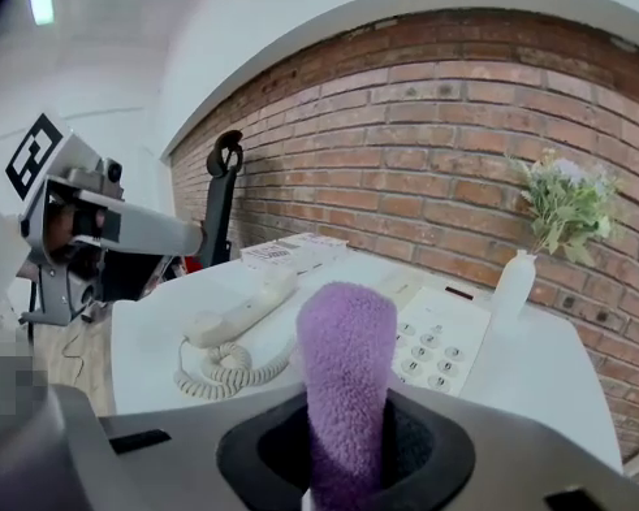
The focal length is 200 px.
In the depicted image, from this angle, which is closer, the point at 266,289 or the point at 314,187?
the point at 266,289

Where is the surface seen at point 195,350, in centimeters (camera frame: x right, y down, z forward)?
(-15.9, 11.3, 21.4)

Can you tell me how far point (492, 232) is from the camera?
33.7 cm

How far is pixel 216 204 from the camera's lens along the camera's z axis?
0.755 metres

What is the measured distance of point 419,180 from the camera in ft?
1.421

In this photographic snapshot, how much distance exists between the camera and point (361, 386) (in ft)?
0.190

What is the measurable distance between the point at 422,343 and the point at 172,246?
23.5 cm

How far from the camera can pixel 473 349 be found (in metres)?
0.143

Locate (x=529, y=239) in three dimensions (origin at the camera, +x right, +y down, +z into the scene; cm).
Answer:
(43.8, -5.0, 28.1)

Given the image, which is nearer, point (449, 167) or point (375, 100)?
point (449, 167)

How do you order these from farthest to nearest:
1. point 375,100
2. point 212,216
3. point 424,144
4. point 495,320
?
point 212,216 > point 375,100 > point 424,144 > point 495,320

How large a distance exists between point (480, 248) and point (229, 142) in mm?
938

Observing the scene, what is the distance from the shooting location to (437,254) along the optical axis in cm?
43.6

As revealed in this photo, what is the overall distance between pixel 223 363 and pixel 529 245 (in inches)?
23.08

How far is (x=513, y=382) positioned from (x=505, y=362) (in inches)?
1.49

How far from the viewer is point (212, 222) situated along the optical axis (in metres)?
0.757

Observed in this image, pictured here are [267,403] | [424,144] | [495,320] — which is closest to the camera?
[267,403]

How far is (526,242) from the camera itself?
0.937 ft

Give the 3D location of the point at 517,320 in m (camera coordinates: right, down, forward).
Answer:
(0.375, 0.115, 0.248)

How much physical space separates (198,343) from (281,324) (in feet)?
0.383

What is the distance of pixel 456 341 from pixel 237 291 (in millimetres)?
366

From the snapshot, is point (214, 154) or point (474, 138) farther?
point (214, 154)

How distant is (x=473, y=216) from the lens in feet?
1.189
